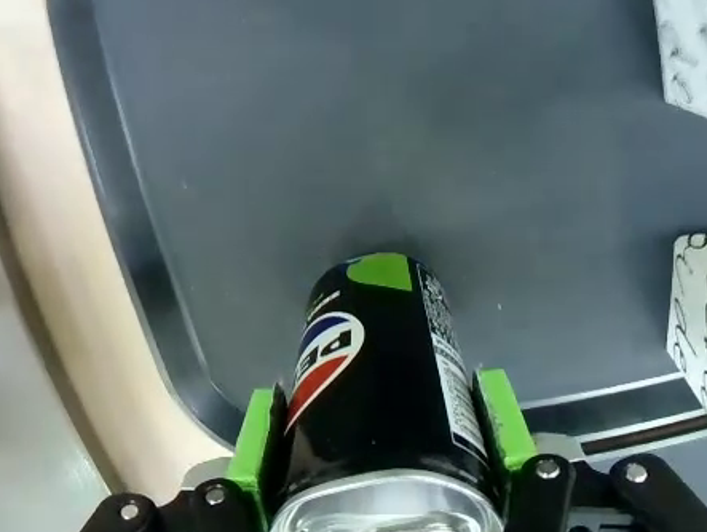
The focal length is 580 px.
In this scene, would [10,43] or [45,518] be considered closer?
[10,43]

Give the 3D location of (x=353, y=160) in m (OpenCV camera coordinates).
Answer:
(0.000, -0.037, 0.200)

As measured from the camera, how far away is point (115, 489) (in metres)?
0.280

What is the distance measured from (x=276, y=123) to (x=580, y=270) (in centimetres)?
12.5

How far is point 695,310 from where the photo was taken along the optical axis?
18.7cm

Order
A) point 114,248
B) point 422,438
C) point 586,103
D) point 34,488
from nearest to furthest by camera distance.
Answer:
point 422,438 → point 586,103 → point 114,248 → point 34,488

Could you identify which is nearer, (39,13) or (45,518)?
(39,13)

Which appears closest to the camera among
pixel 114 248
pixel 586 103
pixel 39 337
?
pixel 586 103

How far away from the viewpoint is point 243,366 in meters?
0.241

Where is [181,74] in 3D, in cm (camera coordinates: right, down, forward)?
(-6.2, -6.8, 19.2)

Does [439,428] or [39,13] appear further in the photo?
[39,13]

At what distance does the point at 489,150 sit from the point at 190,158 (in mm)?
108

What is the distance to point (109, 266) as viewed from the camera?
229 mm

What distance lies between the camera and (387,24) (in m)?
0.179

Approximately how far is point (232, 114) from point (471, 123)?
0.275 ft

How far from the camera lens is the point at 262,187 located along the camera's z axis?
20.7 cm

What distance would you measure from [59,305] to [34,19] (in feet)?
0.411

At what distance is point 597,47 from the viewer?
0.175 metres

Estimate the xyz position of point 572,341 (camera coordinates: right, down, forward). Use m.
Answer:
(0.088, 0.031, 0.221)

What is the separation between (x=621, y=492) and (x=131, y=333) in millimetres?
207

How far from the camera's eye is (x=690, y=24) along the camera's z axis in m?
0.142

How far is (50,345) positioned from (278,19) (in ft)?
0.597

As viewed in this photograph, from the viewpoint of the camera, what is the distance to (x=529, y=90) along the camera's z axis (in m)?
0.184
